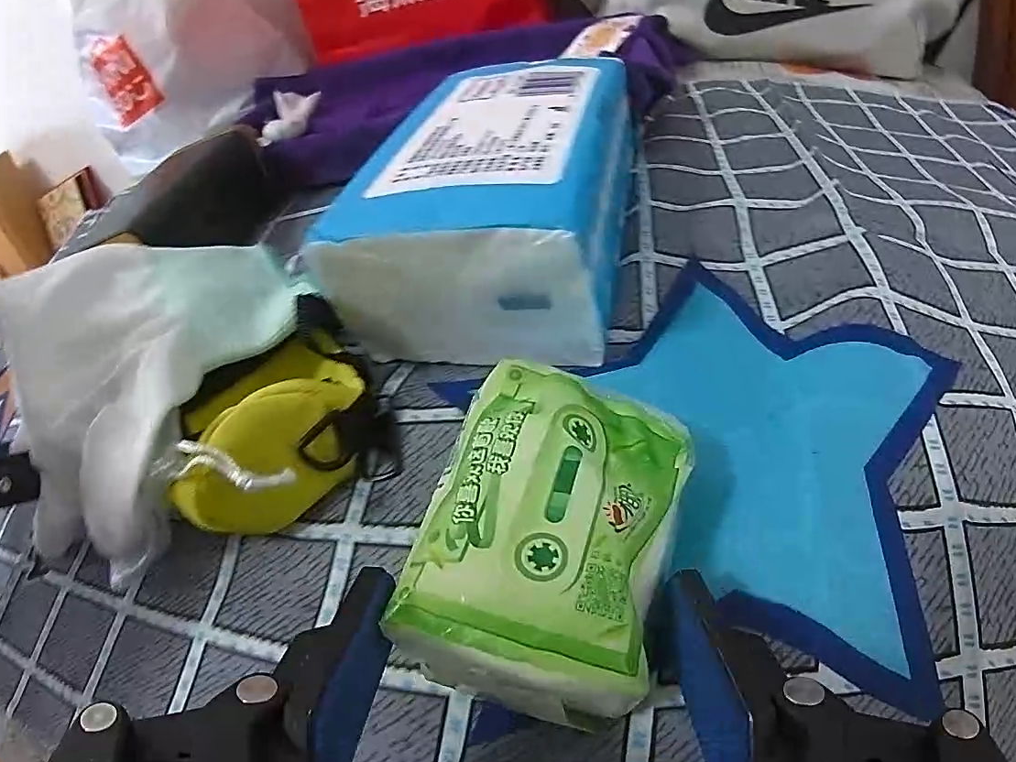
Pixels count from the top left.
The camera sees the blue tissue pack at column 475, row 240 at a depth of fifteen centimetres.
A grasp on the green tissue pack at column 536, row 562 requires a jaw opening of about five centimetres.
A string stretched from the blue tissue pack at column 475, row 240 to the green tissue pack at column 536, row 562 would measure nine centimetres.
